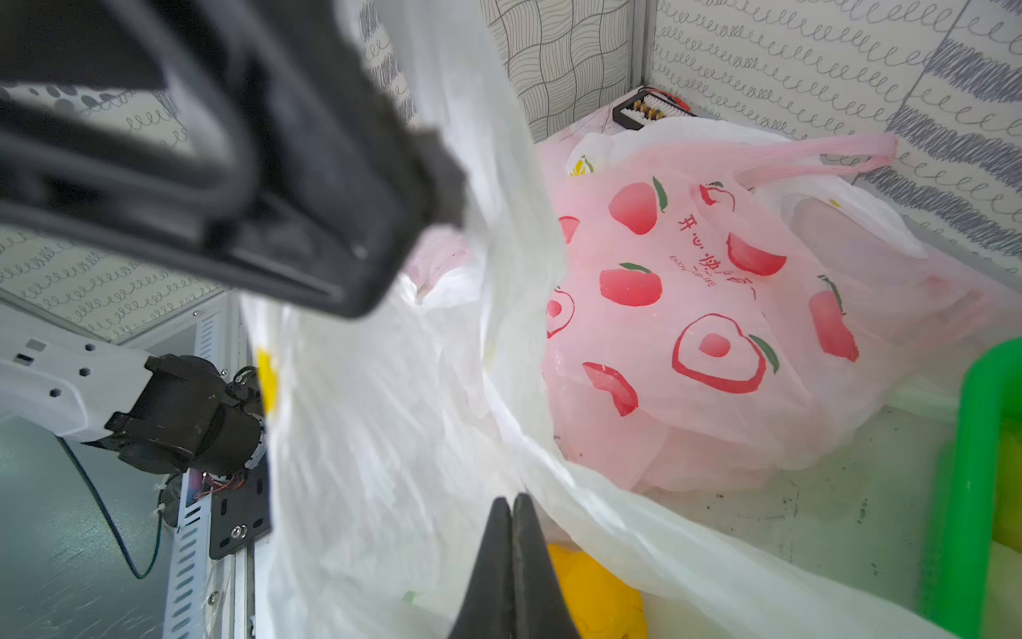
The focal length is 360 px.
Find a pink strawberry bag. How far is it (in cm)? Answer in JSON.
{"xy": [718, 367], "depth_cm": 26.8}
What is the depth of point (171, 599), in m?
0.345
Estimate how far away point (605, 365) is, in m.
0.285
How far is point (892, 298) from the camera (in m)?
0.281
